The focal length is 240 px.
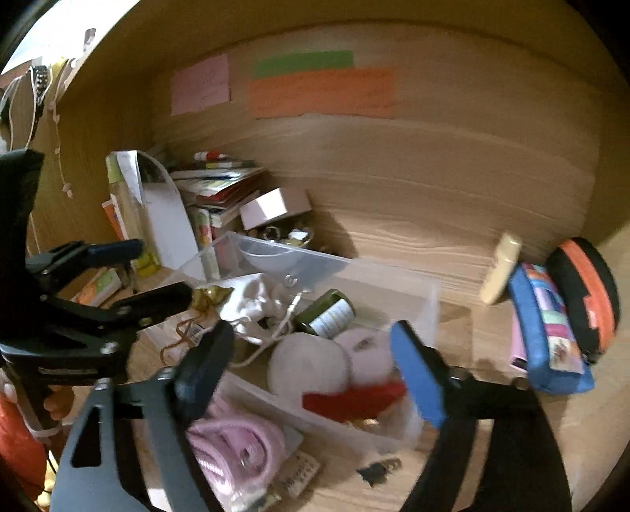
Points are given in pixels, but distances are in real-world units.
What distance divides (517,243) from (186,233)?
0.429 m

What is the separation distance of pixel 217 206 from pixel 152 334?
175 millimetres

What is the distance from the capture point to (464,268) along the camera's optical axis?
311 mm

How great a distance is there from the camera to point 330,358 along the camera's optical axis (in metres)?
0.175

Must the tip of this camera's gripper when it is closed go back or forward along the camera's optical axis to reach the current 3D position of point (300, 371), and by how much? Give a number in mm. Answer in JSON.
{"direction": "forward", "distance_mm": 39}

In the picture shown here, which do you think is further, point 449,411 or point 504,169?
point 504,169

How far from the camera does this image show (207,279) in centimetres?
27.2

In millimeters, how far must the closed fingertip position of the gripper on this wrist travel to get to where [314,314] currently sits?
99

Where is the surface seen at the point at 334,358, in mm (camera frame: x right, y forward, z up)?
(18, 176, -75)

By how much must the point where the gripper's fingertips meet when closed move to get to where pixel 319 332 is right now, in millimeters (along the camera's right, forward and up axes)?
(6, 86, -28)

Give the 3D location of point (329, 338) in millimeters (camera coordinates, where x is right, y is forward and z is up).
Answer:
(17, 219, -72)

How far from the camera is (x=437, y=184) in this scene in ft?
0.882

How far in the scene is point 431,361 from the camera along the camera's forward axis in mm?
78

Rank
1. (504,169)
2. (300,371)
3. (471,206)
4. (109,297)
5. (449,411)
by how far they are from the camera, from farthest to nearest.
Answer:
(109,297) → (471,206) → (504,169) → (300,371) → (449,411)

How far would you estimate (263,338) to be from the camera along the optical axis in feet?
0.657

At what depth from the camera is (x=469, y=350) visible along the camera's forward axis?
8.71 inches

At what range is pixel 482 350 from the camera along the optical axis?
217mm

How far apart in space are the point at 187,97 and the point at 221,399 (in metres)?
0.457

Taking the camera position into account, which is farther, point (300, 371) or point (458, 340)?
point (458, 340)

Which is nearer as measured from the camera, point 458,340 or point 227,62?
point 458,340

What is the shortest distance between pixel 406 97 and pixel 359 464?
0.375m

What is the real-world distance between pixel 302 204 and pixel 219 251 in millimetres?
131

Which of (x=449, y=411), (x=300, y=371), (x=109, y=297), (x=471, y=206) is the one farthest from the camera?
(x=109, y=297)

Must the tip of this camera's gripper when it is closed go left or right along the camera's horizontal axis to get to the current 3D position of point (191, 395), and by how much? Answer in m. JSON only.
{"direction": "left", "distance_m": 0.040}

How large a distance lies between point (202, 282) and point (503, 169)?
39.5cm

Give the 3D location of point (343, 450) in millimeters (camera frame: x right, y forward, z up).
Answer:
(27, 156, -156)

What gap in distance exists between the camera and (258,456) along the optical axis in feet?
0.415
